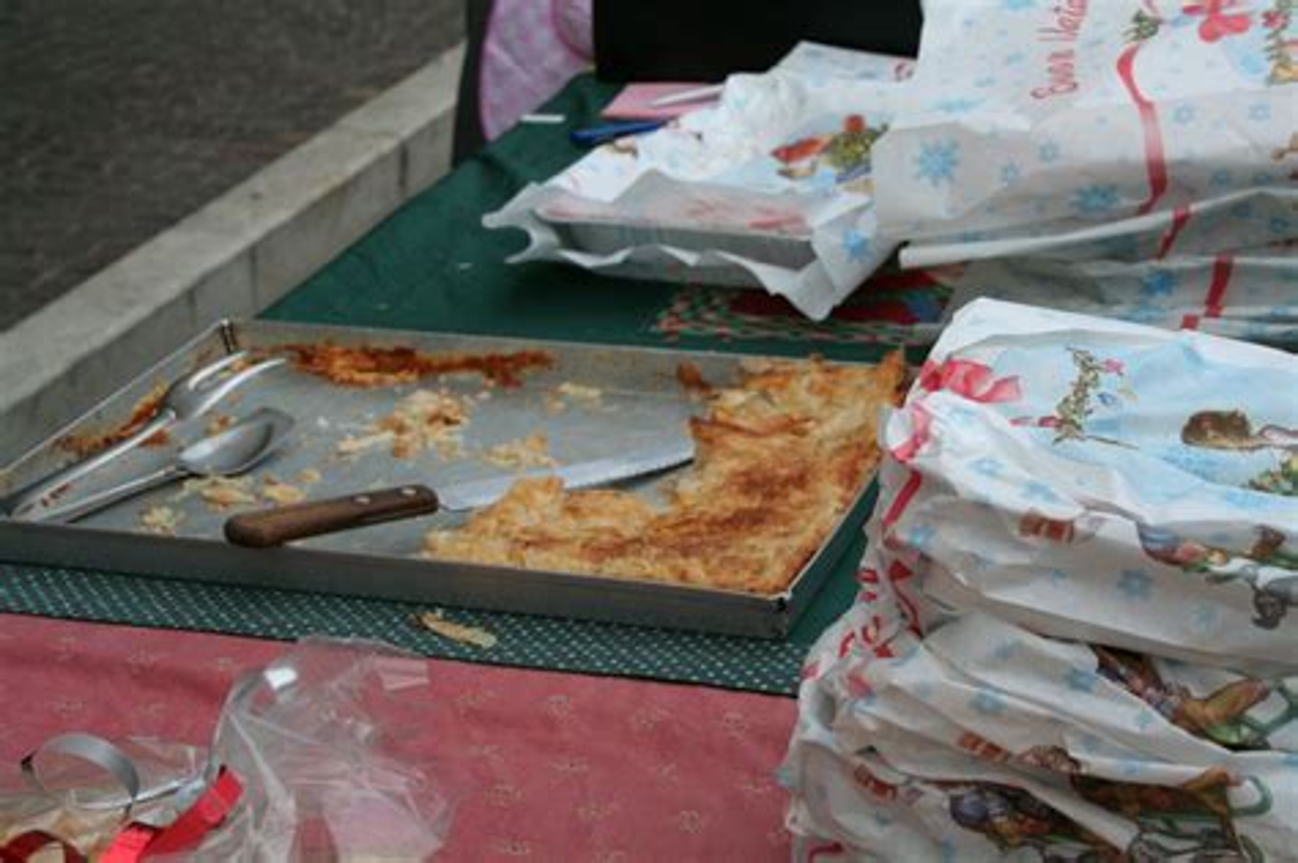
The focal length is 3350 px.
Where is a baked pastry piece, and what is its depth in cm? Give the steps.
Location: (721, 497)
Edges: (436, 557), (896, 398)
Apparent span = sqrt((896 - 436)^2 + (557 - 398)^2) = 487 px
Physical span ≈ 29.7 cm
Distance = focal length * physical span / apparent span = 3350 * 29.7 / 487 = 204.3 cm
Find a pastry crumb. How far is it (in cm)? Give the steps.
Location: (414, 426)
Edges: (338, 447), (466, 412)
Apparent span = sqrt((466 - 338)^2 + (447 - 412)^2) = 133 px
Physical span ≈ 8.7 cm
Distance = focal length * physical span / apparent span = 3350 * 8.7 / 133 = 219.1 cm
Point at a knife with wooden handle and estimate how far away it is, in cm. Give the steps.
Location: (434, 502)
Edges: (225, 535), (691, 453)
Apparent span = sqrt((691 - 225)^2 + (535 - 453)^2) = 473 px
Physical span ≈ 27.8 cm
Distance = focal length * physical span / apparent span = 3350 * 27.8 / 473 = 196.9 cm
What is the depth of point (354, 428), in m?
2.19
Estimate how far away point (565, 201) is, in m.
2.51
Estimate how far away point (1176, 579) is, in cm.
155.4
